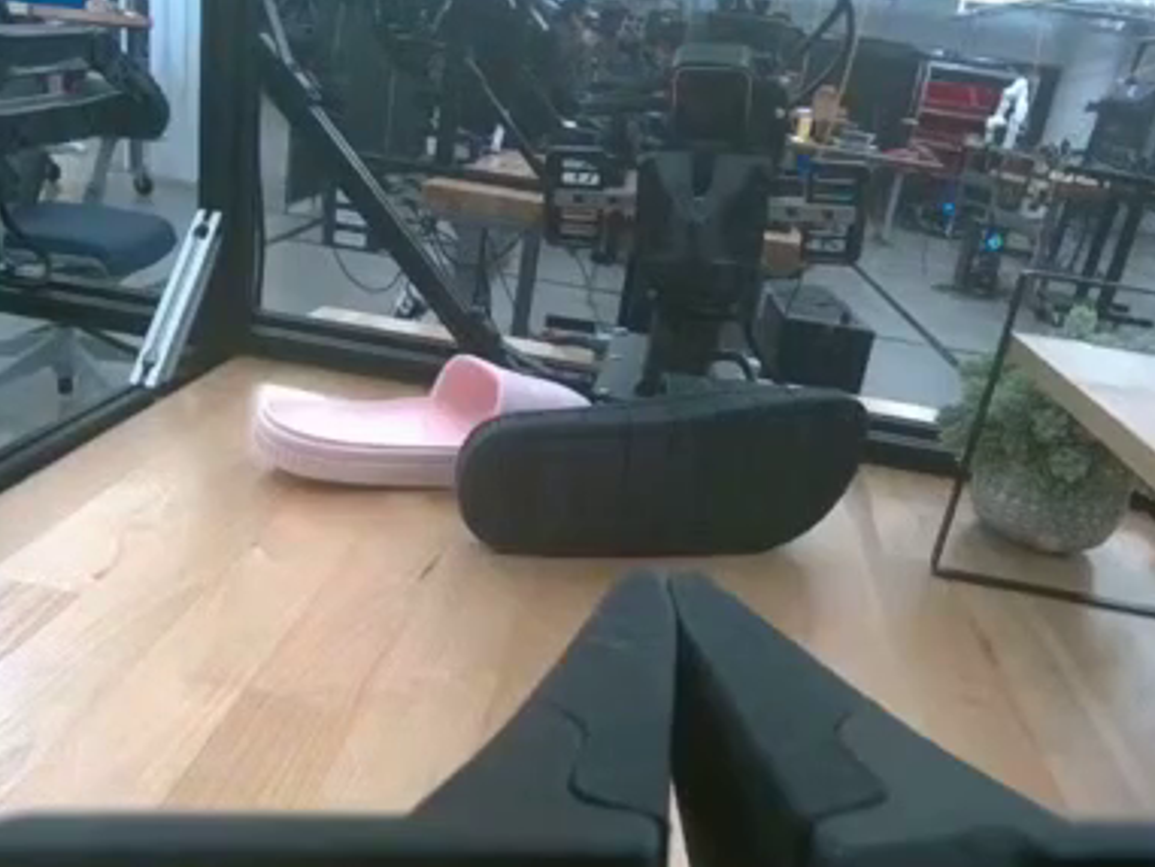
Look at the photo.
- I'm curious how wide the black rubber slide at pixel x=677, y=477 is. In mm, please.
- 89mm
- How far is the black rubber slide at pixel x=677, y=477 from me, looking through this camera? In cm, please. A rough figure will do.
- 52cm
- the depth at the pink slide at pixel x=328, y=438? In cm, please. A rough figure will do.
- 56cm
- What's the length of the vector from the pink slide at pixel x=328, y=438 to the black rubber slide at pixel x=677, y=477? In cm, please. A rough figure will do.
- 20cm
